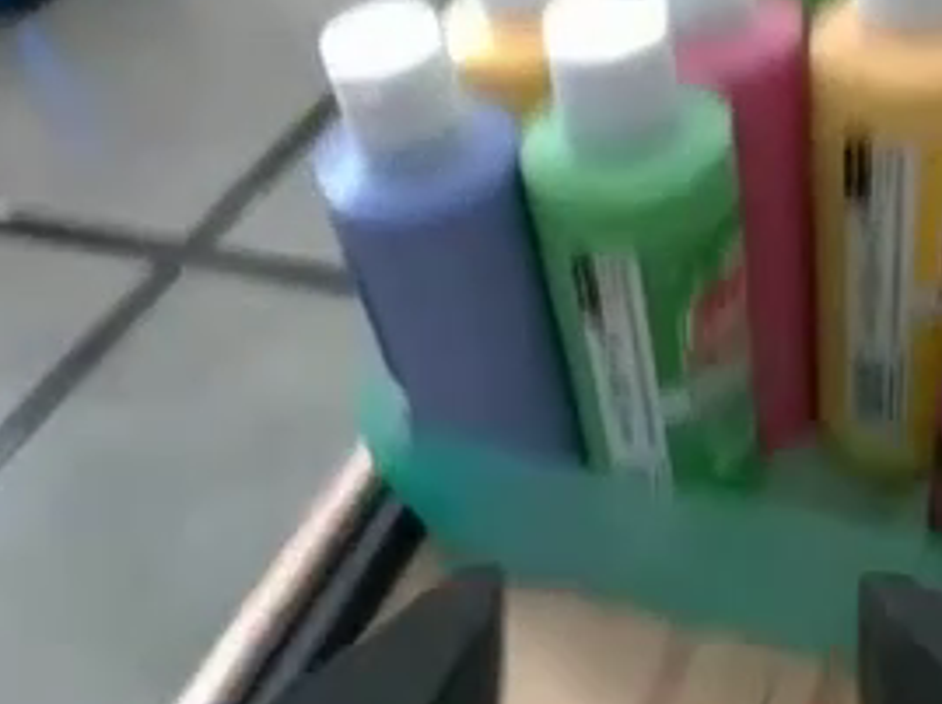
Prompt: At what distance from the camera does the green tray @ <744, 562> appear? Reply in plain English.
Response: The distance between the lens and the green tray @ <744, 562> is 288 mm.

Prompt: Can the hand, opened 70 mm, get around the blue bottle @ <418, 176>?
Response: yes

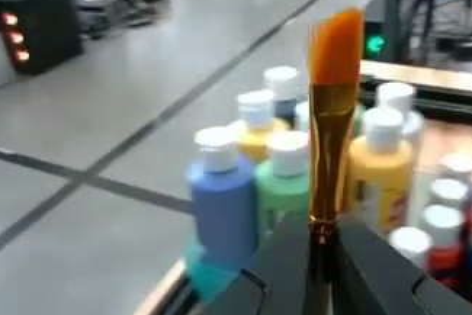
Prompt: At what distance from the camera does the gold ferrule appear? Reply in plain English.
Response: The distance between the lens and the gold ferrule is 93 mm.

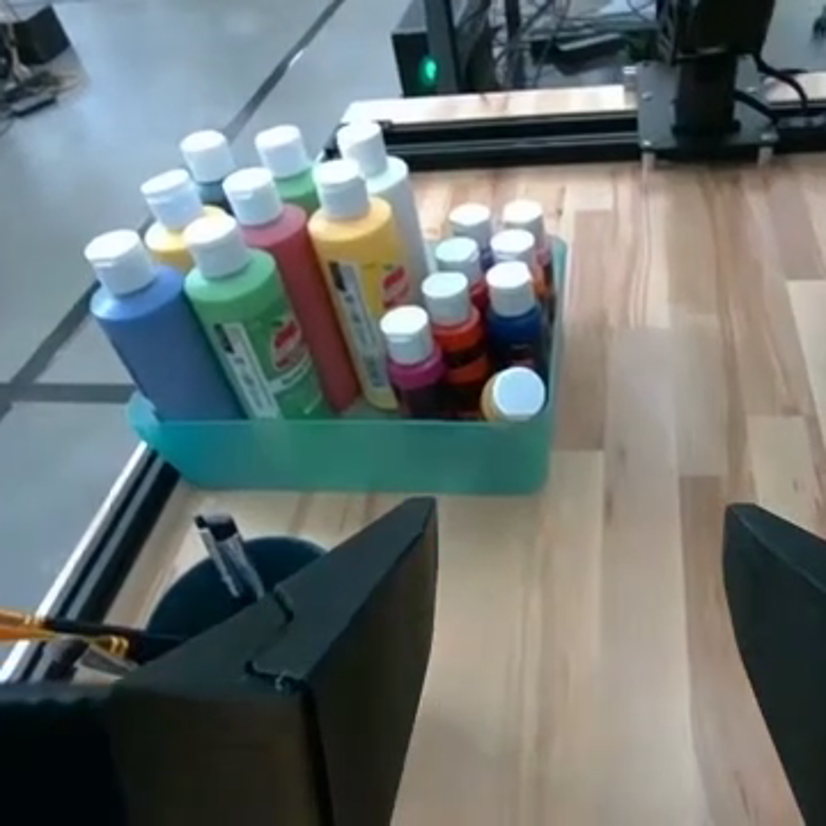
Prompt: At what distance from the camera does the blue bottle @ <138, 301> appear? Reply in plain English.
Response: The distance between the lens and the blue bottle @ <138, 301> is 383 mm.

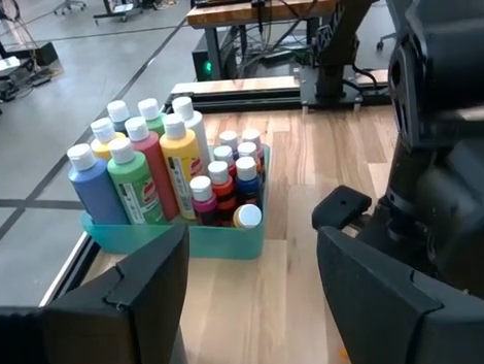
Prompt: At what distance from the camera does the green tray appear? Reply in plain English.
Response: The distance between the lens and the green tray is 428 mm.

